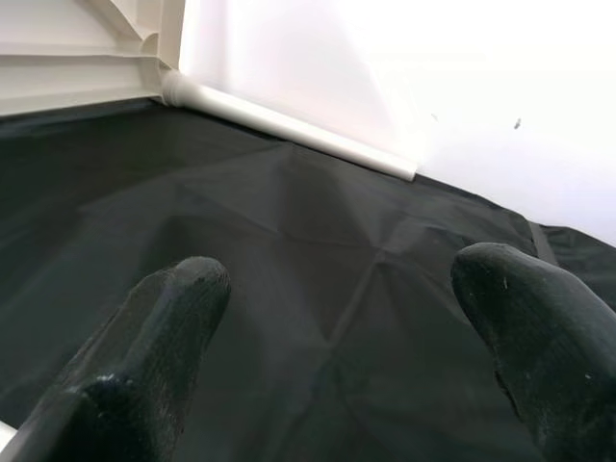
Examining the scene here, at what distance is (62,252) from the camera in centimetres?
20.8

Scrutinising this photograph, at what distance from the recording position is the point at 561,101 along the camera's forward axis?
46.3cm

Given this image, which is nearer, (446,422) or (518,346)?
(518,346)

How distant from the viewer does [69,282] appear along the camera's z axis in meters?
0.190

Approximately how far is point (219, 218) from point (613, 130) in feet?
1.520

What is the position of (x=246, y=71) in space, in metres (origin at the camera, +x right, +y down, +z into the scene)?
(-0.095, -0.241, 0.604)

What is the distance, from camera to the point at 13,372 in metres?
0.144

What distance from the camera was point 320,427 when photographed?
0.157m

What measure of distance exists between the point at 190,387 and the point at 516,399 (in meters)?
0.065

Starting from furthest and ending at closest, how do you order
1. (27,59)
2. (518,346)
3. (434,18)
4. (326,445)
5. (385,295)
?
1. (434,18)
2. (27,59)
3. (385,295)
4. (326,445)
5. (518,346)

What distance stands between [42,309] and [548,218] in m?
0.537

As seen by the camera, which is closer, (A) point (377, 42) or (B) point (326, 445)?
(B) point (326, 445)

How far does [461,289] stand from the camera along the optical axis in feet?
0.322

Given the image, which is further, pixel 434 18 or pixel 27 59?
pixel 434 18

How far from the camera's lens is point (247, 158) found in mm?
427

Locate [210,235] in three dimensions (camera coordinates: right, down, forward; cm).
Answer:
(-6.6, 0.6, 26.2)

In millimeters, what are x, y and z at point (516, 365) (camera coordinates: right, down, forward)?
(41, 27, 76)

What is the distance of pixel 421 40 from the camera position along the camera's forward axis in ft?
1.645

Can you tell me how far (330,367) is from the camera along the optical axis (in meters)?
0.186

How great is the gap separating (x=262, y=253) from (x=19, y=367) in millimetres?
142

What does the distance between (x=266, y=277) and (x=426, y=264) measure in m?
0.139

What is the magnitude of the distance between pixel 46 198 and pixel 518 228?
465 mm

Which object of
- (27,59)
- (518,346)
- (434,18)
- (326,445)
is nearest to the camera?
(518,346)
